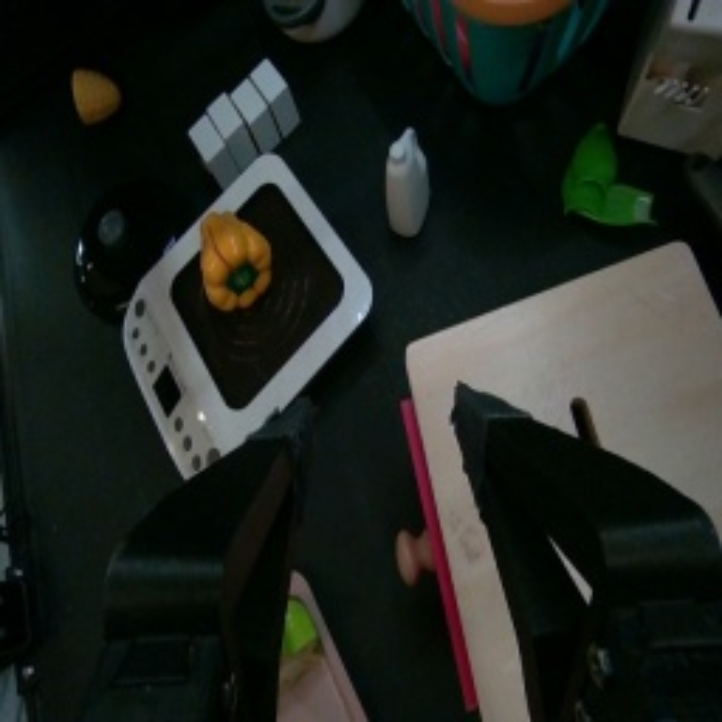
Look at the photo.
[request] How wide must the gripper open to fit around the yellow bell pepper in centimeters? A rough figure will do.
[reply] 5cm
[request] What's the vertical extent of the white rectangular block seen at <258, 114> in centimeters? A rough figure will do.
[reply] 3cm
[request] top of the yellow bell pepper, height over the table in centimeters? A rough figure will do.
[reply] 7cm
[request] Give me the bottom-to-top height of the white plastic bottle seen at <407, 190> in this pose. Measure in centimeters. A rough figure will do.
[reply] 7cm
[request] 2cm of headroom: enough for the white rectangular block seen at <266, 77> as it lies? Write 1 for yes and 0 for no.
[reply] 0
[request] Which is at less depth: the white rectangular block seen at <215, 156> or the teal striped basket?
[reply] the teal striped basket
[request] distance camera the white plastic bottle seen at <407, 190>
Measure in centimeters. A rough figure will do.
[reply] 33cm
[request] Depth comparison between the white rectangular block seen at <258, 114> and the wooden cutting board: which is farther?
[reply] the white rectangular block
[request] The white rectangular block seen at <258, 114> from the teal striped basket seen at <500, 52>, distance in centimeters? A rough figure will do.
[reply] 21cm
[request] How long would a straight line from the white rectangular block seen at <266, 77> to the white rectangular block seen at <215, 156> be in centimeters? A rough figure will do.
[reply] 7cm
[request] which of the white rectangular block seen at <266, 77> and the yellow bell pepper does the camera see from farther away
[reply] the white rectangular block
